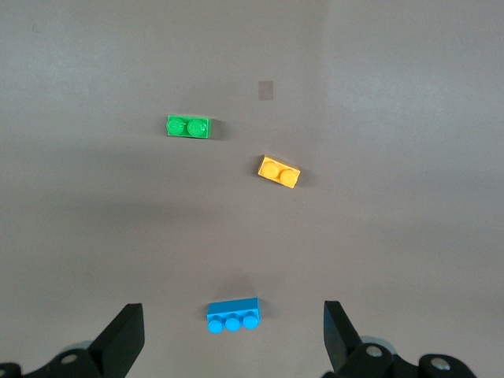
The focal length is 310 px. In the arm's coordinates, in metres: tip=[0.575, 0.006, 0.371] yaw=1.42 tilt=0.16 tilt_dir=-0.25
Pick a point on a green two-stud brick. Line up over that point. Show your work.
Green two-stud brick: pixel (187, 126)
Spot straight below the gripper: (251, 175)
Offset right in the picture ~ -0.093 m
Offset up in the picture ~ 0.088 m
Picture right, in the arm's axes = (cos(yaw), sin(yaw)) = (cos(1.42), sin(1.42)) = (0.150, 0.989)
Picture up, in the arm's axes = (-sin(yaw), cos(yaw)) = (-0.989, 0.150)
Move = offset right * picture right + offset up * picture up = -0.093 * (0.150, 0.989) + 0.088 * (-0.989, 0.150) = (-0.101, -0.079) m
Target = tip + move = (0.575, 0.006) + (-0.101, -0.079) = (0.474, -0.073) m
Length of the move = sqrt((-0.101)**2 + (-0.079)**2) = 0.128 m
Lined up before the move (within 0.02 m)? 0.128 >= 0.02, so no
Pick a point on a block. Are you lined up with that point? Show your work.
Block: pixel (230, 315)
Spot straight below the gripper: (251, 175)
Offset right in the picture ~ -0.044 m
Offset up in the picture ~ -0.246 m
Picture right, in the arm's axes = (cos(yaw), sin(yaw)) = (cos(1.42), sin(1.42)) = (0.150, 0.989)
Picture up, in the arm's axes = (-sin(yaw), cos(yaw)) = (-0.989, 0.150)
Move = offset right * picture right + offset up * picture up = -0.044 * (0.150, 0.989) + (-0.246) * (-0.989, 0.150) = (0.237, -0.080) m
Target = tip + move = (0.575, 0.006) + (0.237, -0.080) = (0.812, -0.074) m
Length of the move = sqrt(0.237**2 + (-0.080)**2) = 0.250 m
Lined up (within 0.02 m)? 0.250 >= 0.02, so no
